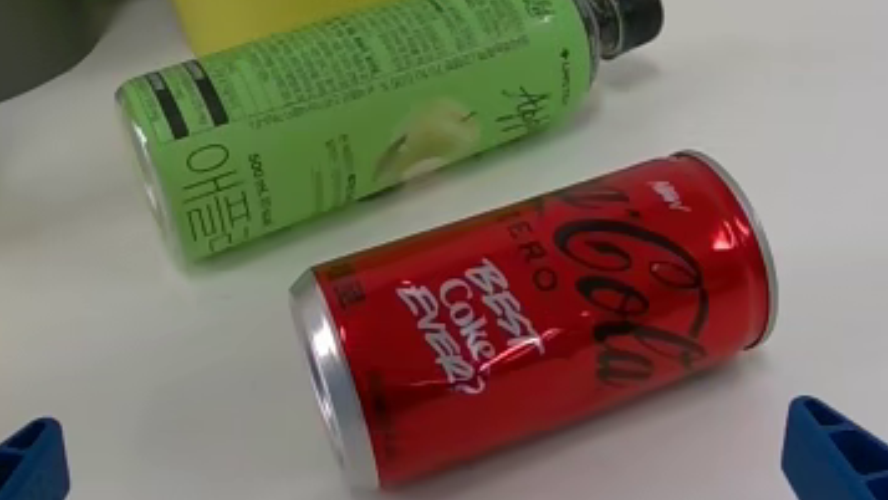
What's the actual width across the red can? 5 centimetres
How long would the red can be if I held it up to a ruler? It's 11 centimetres long.
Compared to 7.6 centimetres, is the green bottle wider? no
